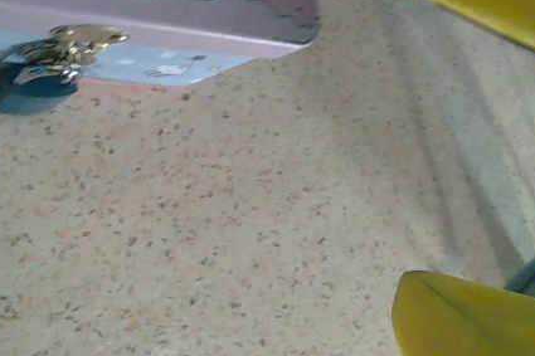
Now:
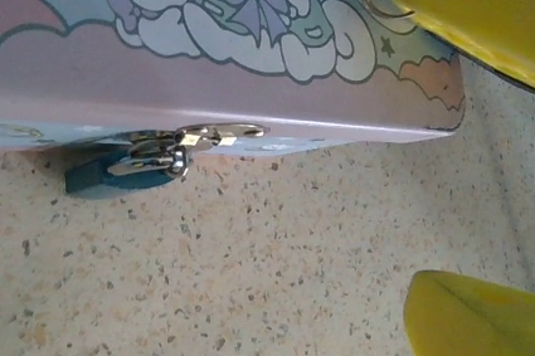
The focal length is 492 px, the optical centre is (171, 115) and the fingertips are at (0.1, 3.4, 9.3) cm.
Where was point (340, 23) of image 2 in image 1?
out of view
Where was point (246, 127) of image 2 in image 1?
[109, 31]
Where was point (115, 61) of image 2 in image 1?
out of view
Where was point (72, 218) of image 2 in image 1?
out of view
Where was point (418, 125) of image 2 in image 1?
[270, 36]
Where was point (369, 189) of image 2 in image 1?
[280, 120]
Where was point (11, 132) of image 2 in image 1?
out of view
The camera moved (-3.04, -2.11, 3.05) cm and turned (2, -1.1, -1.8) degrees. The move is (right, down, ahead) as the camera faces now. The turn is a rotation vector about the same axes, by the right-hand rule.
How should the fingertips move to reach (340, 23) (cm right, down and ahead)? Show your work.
In image 1: out of view, so can't triangulate
Depth by eye ≈ 11.8 cm
Right of the camera = (x − centre x) × depth / focal length = (340 − 171) × 11.8 / 492 = 4.1 cm
Down from the camera = (y − centre y) × depth / focal length = (23 − 115) × 11.8 / 492 = -2.2 cm
From the fingertips = (right, down, depth) − fingertips = (4.1, -2.2, 11.8) − (0.1, 3.4, 9.3) = (4.0, -5.6, 2.5) cm
Between the fingers? no
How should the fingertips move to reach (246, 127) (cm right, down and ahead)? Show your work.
In image 1: (109, 31)
Lens distortion: small
Without the rotation = (109, 31) rotated by (-2, 1.1, 1.8) degrees = (121, 47)
Shift in x = 121 − 246 = -125 px
Pixels from centre = 121 − 171 = -50 px
Depth = (focal length × move right − pixels from centre × move ahead) / shift = (492 × (-3.04) − (-50) × 3.05) / (-125) = (-1495.68 − (-152.5)) / (-125) = -1343.18 / (-125) = 10.7 cm
Right of the camera = (x − centre x) × depth / focal length = (246 − 171) × 10.7 / 492 = 1.6 cm
Down from the camera = (y − centre y) × depth / focal length = (127 − 115) × 10.7 / 492 = 0.3 cm
From the fingertips = (right, down, depth) − fingertips = (1.6, 0.3, 10.7) − (0.1, 3.4, 9.3) = (1.5, -3.1, 1.4) cm
Between the fingers? no
